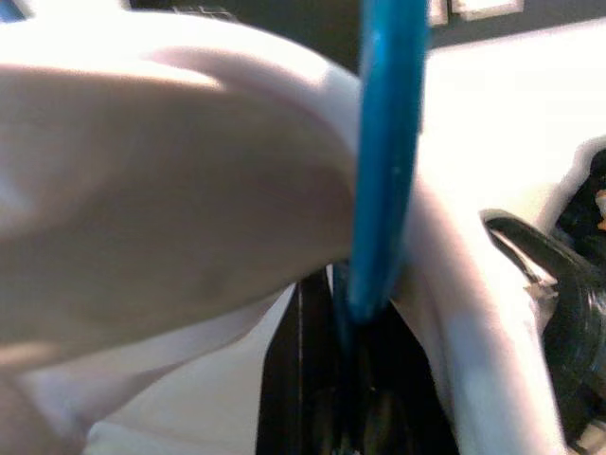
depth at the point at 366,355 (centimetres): 7
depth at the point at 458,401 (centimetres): 6
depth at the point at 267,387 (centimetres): 7
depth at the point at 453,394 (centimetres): 6
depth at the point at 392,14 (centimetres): 6
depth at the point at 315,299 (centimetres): 7
